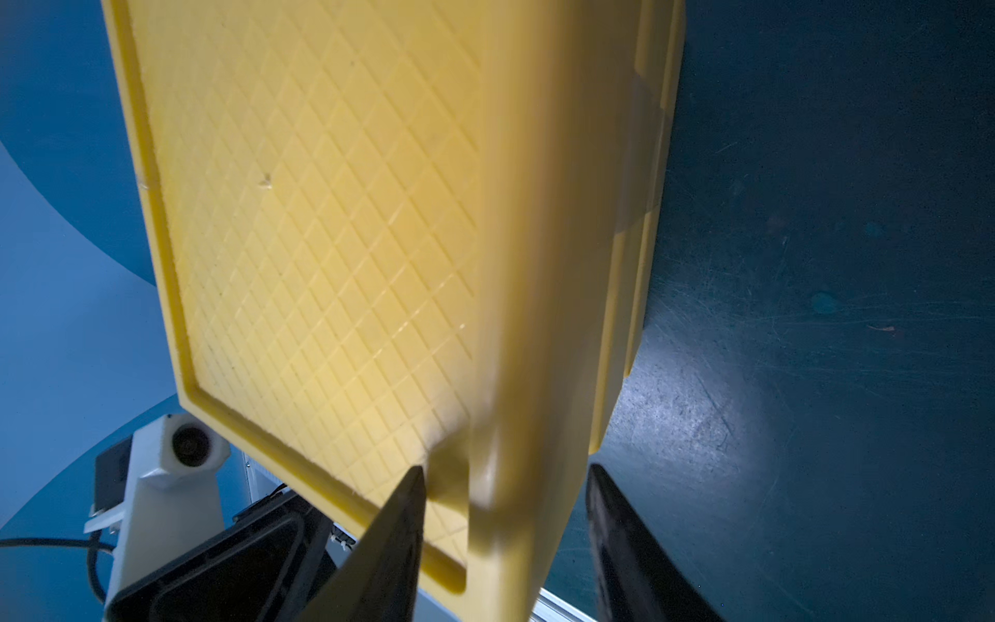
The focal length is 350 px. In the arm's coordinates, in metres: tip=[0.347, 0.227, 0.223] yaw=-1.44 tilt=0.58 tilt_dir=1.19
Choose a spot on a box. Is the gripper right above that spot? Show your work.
Box: pixel (324, 215)
Spot straight below the gripper: (498, 497)
Gap right in the picture ≈ -0.045 m
Gap up in the picture ≈ 0.070 m
Picture right, in the arm's axes = (cos(yaw), sin(yaw)) = (cos(-1.44), sin(-1.44)) = (0.130, -0.991)
Picture up, in the arm's axes = (-sin(yaw), cos(yaw)) = (0.991, 0.130)
Move = gap right × picture right + gap up × picture up = -0.045 × (0.130, -0.991) + 0.070 × (0.991, 0.130) = (0.064, 0.054) m
Target = tip + move = (0.347, 0.227) + (0.064, 0.054) = (0.411, 0.281) m
Length of the move = √(0.064² + 0.054²) = 0.084 m
Lined up (within 0.02 m)? 0.084 ≥ 0.02, so no
